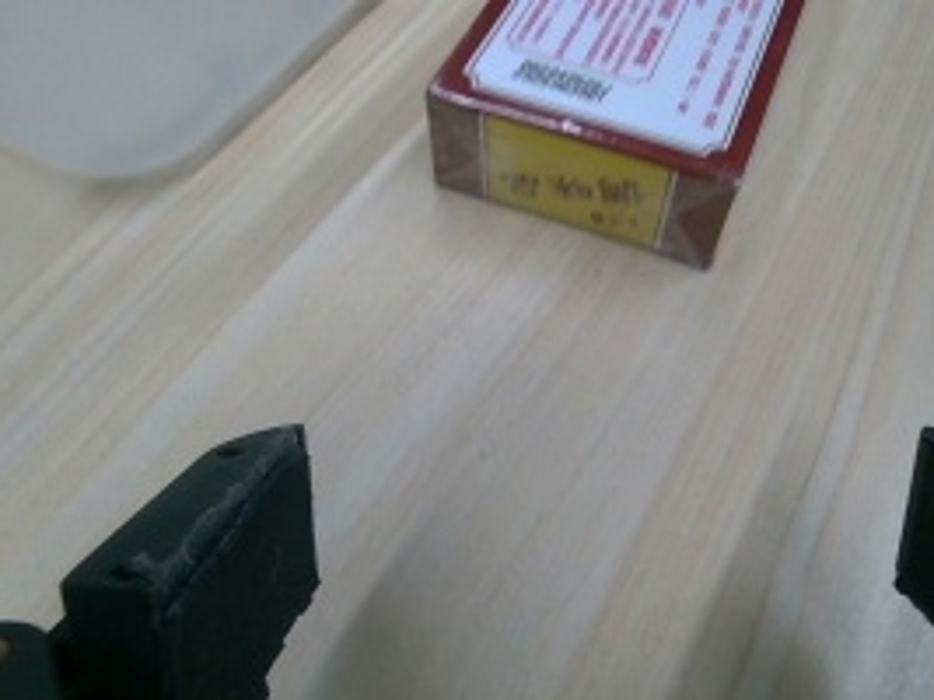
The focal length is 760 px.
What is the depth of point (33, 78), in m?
0.166
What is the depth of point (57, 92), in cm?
16.4
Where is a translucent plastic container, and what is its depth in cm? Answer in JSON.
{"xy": [103, 82], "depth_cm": 16.7}
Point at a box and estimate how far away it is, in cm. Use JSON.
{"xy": [596, 96], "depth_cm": 13.9}
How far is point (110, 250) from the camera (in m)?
0.147
